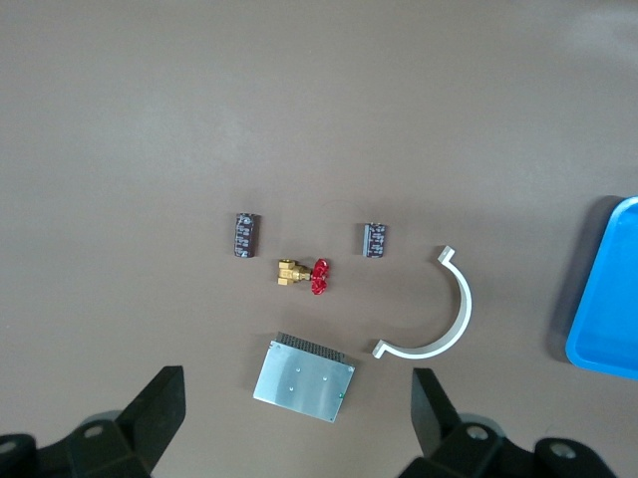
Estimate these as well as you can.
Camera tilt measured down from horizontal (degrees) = 81
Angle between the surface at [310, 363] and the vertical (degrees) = 89
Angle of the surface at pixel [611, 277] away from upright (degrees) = 89
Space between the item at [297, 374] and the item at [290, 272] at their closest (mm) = 77
